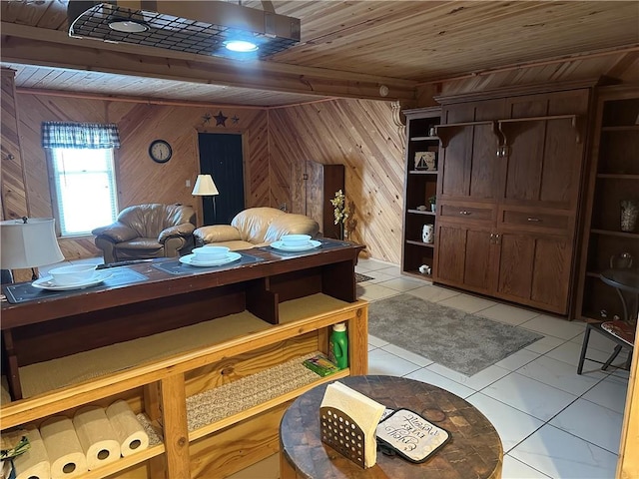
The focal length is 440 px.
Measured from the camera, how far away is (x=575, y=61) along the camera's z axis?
4207 millimetres

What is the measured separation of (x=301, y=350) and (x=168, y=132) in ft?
20.0

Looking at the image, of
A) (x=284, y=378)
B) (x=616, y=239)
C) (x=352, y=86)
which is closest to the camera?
(x=284, y=378)

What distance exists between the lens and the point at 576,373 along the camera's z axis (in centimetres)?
314

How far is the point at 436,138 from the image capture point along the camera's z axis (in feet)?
16.6

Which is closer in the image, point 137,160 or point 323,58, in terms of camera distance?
point 323,58

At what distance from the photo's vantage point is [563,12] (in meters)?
2.86

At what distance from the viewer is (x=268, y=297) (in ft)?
6.79

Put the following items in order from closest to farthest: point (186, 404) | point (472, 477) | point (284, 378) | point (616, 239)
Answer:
point (472, 477) → point (186, 404) → point (284, 378) → point (616, 239)

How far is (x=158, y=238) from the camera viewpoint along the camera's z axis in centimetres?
594

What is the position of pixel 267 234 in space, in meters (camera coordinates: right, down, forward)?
(-0.63, -0.07, 5.23)

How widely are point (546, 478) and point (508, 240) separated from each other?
8.89 ft

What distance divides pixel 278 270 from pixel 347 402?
0.82 metres

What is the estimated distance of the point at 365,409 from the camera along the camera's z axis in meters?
1.32

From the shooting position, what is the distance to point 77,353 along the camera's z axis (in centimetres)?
177

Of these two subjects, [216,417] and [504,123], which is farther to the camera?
[504,123]

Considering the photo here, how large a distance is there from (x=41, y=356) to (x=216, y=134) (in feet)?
22.4

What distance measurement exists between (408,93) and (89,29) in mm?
4916

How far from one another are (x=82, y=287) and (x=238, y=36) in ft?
3.46

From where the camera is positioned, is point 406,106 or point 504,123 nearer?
point 504,123

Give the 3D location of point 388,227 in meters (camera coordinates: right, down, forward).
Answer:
(1.03, -0.19, 6.47)

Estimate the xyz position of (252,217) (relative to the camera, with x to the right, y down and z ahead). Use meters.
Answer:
(-0.87, -0.29, 5.64)

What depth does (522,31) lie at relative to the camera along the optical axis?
3.33m
